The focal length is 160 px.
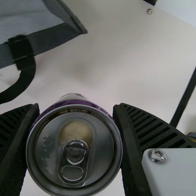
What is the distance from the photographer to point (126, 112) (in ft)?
0.350

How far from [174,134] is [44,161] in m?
0.072

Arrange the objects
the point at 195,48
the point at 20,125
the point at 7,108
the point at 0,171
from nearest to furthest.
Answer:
1. the point at 0,171
2. the point at 20,125
3. the point at 7,108
4. the point at 195,48

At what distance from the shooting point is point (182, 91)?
0.389 metres

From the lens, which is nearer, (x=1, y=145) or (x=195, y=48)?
(x=1, y=145)

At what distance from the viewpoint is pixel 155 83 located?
383mm

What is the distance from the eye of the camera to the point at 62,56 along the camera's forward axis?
36.3 centimetres

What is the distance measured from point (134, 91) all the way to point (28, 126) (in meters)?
0.311

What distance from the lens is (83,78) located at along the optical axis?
36.5 cm

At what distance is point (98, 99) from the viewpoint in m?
0.366

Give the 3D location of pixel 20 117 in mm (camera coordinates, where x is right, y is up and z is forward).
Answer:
(-48, -12, 96)

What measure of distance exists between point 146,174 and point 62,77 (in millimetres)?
323

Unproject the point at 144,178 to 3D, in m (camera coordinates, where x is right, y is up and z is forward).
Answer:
(0.018, -0.031, 0.062)

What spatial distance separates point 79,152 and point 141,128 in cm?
3.7

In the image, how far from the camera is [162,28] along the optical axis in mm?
394

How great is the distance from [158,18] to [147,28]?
37mm

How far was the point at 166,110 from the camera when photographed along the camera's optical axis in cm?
38.2

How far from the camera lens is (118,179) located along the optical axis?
14.03 inches

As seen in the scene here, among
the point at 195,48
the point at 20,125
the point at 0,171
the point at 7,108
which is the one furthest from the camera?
the point at 195,48

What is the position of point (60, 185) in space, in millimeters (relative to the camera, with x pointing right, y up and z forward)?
(-21, -49, 89)

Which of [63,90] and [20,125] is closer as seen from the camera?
[20,125]

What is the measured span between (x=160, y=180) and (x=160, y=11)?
43.6 centimetres

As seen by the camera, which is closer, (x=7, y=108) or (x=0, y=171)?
(x=0, y=171)
